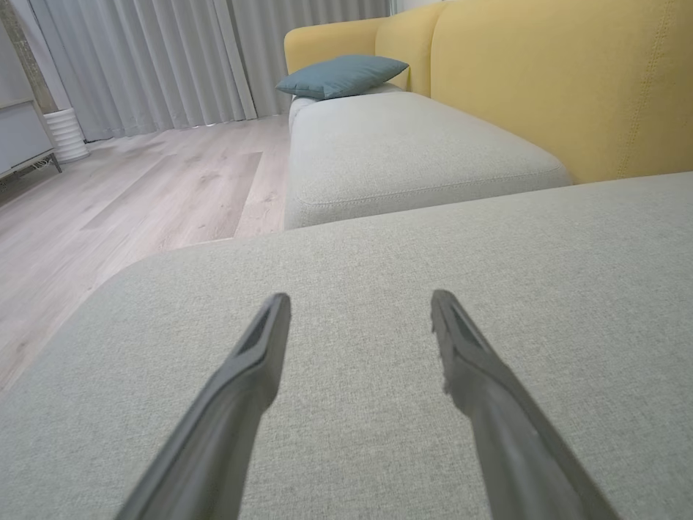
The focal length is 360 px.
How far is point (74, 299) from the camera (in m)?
1.070
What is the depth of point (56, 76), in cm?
302.9
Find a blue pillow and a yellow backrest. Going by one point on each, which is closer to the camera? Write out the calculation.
Blue pillow: at (347, 75), depth ≈ 158.9 cm
Yellow backrest: at (631, 77), depth ≈ 57.1 cm
Depths: 57.1 < 158.9
Answer: yellow backrest
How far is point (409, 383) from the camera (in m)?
0.241
